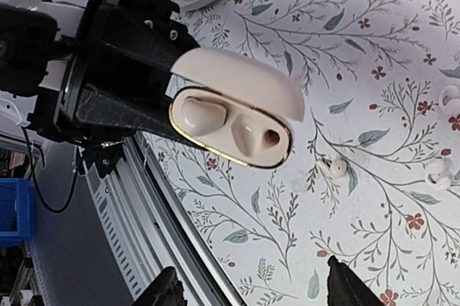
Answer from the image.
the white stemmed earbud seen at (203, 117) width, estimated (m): 0.017
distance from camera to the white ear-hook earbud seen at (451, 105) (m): 0.223
